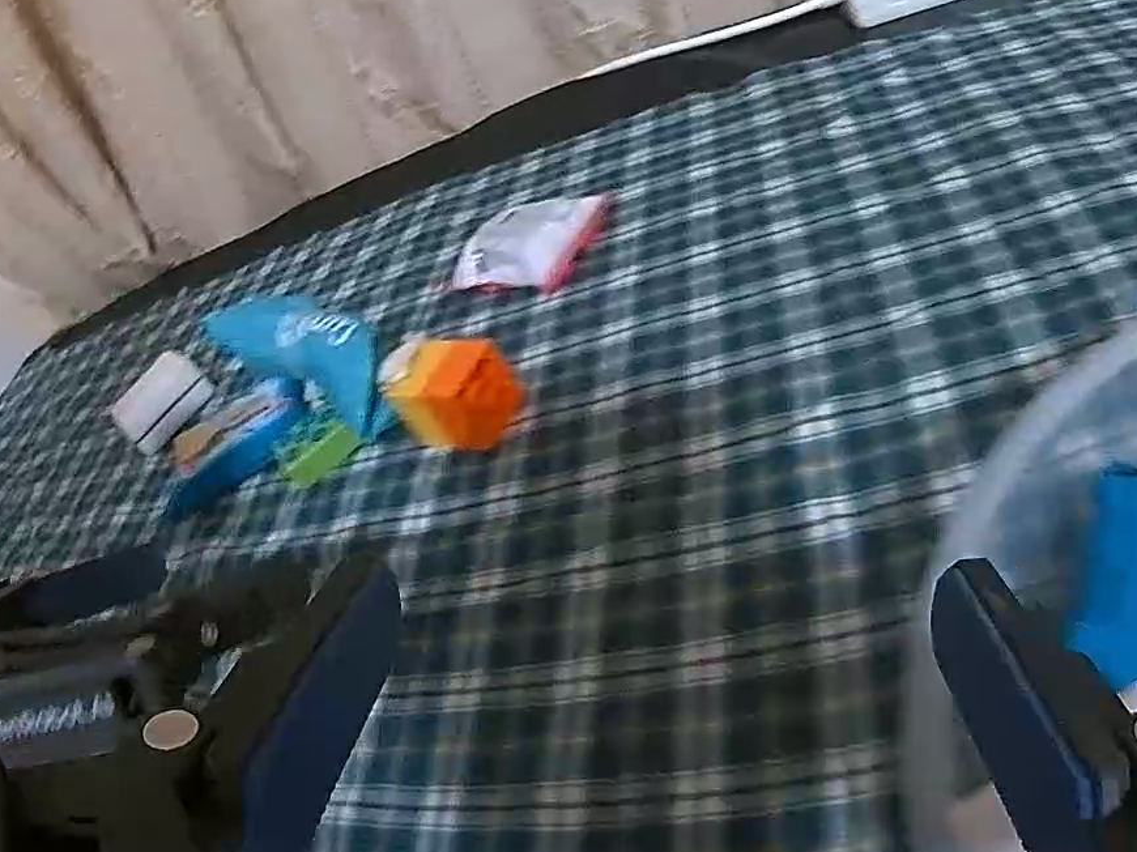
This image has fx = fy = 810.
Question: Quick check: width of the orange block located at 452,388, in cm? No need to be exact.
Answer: 6 cm

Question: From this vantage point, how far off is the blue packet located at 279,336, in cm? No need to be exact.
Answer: 33 cm

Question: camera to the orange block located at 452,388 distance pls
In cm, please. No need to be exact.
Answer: 30 cm

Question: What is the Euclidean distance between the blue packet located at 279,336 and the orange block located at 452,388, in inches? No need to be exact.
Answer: 4 in

